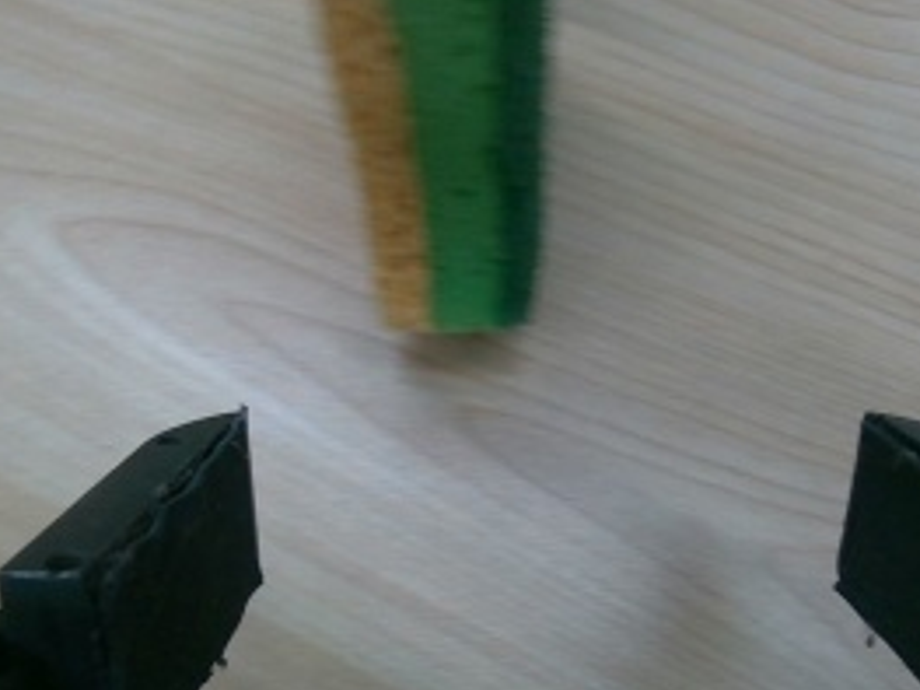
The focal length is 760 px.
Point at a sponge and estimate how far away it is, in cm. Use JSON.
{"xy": [439, 43], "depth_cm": 9.6}
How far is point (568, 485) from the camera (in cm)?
13.6
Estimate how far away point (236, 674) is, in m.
0.12
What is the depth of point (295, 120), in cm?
16.2
